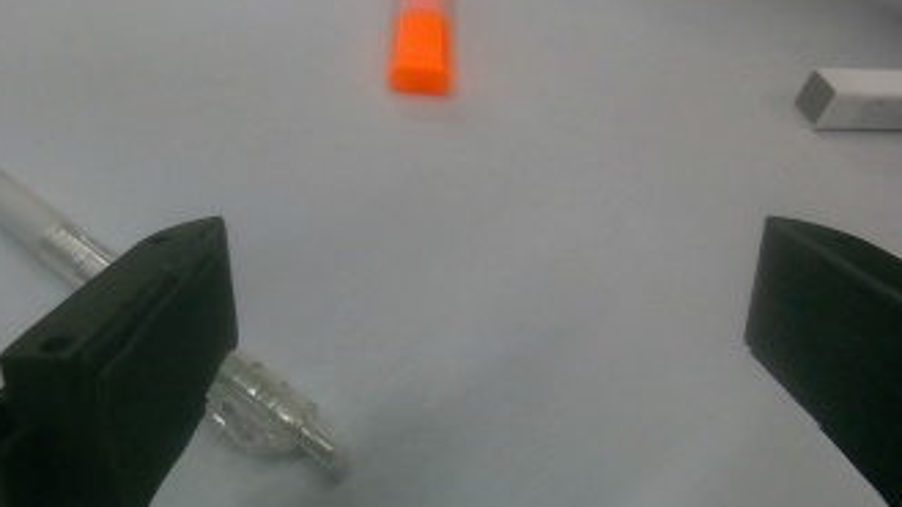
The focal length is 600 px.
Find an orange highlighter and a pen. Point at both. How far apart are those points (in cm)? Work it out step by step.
Orange highlighter: at (418, 64), depth: about 22.6 cm
Pen: at (264, 417), depth: about 13.6 cm
Difference in the image plane: about 10.7 cm
Depth difference = 22.6 - 13.6 = 9.0 cm
Straight-line distance = sqrt(difference in the image plane^2 + depth difference^2) = sqrt(10.7^2 + 9.0^2) = 14.0 cm
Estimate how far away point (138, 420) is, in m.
0.06
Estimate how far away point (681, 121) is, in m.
0.24
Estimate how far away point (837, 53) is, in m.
0.30
